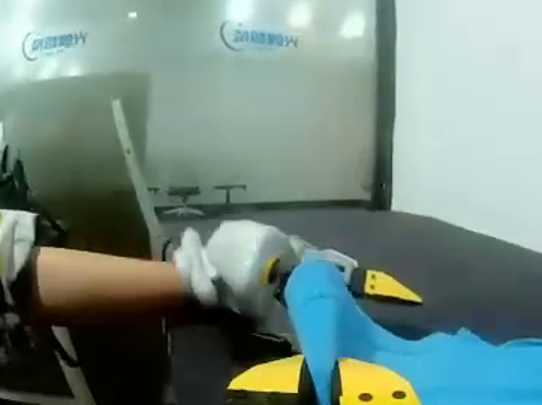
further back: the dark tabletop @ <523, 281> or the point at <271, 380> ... The dark tabletop @ <523, 281>.
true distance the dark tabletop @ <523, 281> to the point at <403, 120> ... 72.1 centimeters.
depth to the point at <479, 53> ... 62.2 centimeters.
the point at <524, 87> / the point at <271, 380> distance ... 77.2 centimeters.
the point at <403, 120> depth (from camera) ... 95.8 centimeters.
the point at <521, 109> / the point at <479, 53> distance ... 20.6 centimeters.
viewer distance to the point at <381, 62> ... 99.2 centimeters.
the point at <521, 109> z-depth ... 52.8 centimeters.
